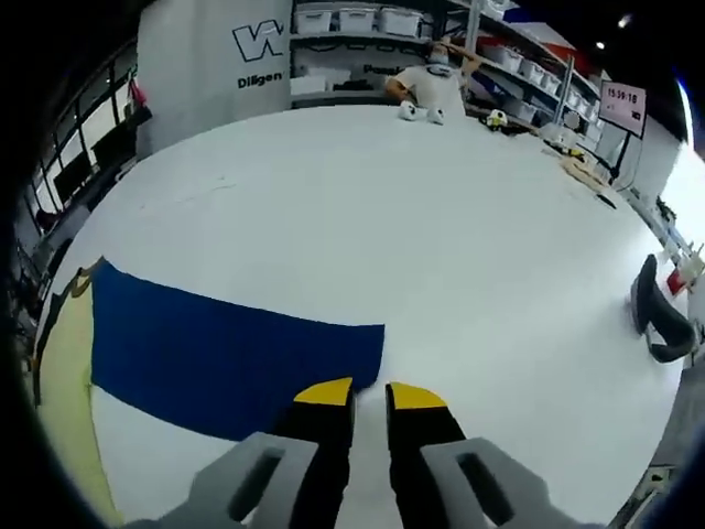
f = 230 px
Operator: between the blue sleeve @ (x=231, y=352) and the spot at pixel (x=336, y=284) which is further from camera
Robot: The spot at pixel (x=336, y=284).
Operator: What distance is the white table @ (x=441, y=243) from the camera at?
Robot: About 22.0 centimeters.
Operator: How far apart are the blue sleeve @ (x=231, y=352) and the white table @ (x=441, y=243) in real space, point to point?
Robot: About 20.5 centimeters.
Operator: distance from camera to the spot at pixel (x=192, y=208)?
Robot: About 25.8 centimeters.
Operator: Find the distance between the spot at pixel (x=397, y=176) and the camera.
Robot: About 30.4 centimeters.
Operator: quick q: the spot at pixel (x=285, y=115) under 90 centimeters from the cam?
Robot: Yes.
